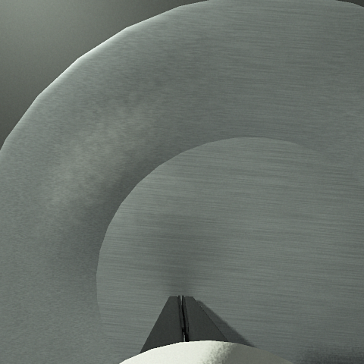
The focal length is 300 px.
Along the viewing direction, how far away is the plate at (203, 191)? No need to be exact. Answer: 14 cm.
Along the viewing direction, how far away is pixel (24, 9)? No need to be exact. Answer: 13 cm.
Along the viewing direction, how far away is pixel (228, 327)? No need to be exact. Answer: 15 cm.
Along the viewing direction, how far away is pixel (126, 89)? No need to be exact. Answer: 12 cm.
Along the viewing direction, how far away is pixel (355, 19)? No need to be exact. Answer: 12 cm.
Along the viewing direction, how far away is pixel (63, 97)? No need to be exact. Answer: 12 cm.
